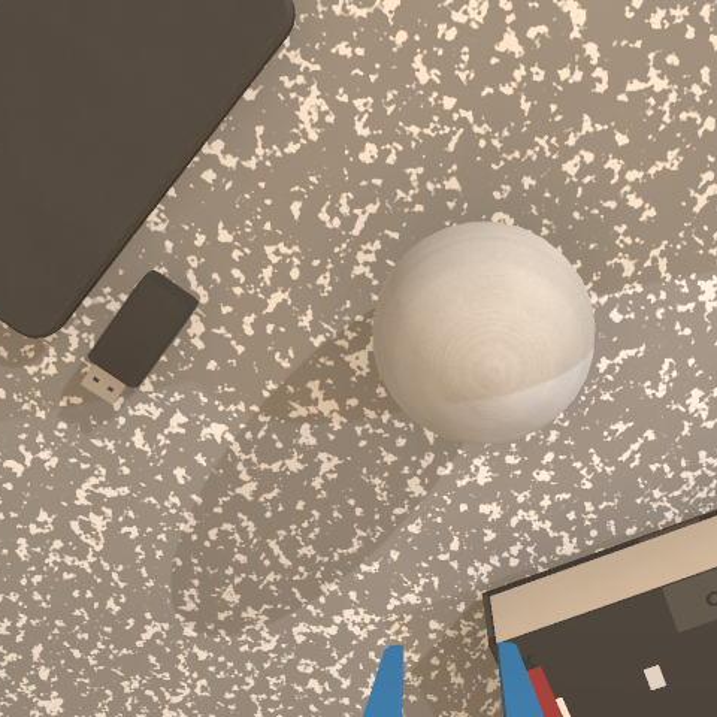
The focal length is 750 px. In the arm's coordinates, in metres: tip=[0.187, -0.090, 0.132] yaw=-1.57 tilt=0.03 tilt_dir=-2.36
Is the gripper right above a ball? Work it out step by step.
Ball: pixel (483, 333)
Where the gripper would land: (438, 430)
Offset right in the image ≈ 0.012 m
Offset up in the image ≈ 0.032 m
Image right, in the arm's axes = (cos(yaw), sin(yaw)) = (cos(-1.57), sin(-1.57)) = (0.001, -1.000)
Image up, in the arm's axes = (-sin(yaw), cos(yaw)) = (1.000, 0.001)
Move = offset right × image right + offset up × image up = 0.012 × (0.001, -1.000) + 0.032 × (1.000, 0.001) = (0.032, -0.012) m
Goal = tip + move = (0.187, -0.090) + (0.032, -0.012) = (0.219, -0.102) m
Length of the move = √(0.032² + (-0.012)²) = 0.034 m
Lined up (within 0.02 m)? 0.034 ≥ 0.02, so no
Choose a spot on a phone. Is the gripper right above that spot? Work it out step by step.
Phone: pixel (63, 141)
Where the gripper would land: (438, 430)
Offset right in the image ≈ -0.111 m
Offset up in the image ≈ 0.080 m
Image right, in the arm's axes = (cos(yaw), sin(yaw)) = (cos(-1.57), sin(-1.57)) = (0.001, -1.000)
Image up, in the arm's axes = (-sin(yaw), cos(yaw)) = (1.000, 0.001)
Move = offset right × image right + offset up × image up = -0.111 × (0.001, -1.000) + 0.080 × (1.000, 0.001) = (0.080, 0.111) m
Goal = tip + move = (0.187, -0.090) + (0.080, 0.111) = (0.267, 0.021) m
Length of the move = √(0.080² + 0.111²) = 0.137 m
Lined up (within 0.02 m)? 0.137 ≥ 0.02, so no
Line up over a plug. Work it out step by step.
Plug: pixel (138, 336)
Where the gripper would land: (438, 430)
Offset right in the image ≈ -0.097 m
Offset up in the image ≈ 0.018 m
Image right, in the arm's axes = (cos(yaw), sin(yaw)) = (cos(-1.57), sin(-1.57)) = (0.001, -1.000)
Image up, in the arm's axes = (-sin(yaw), cos(yaw)) = (1.000, 0.001)
Move = offset right × image right + offset up × image up = -0.097 × (0.001, -1.000) + 0.018 × (1.000, 0.001) = (0.018, 0.097) m
Goal = tip + move = (0.187, -0.090) + (0.018, 0.097) = (0.205, 0.007) m
Length of the move = √(0.018² + 0.097²) = 0.099 m
Lined up to begin with (within 0.02 m)? 0.099 ≥ 0.02, so no
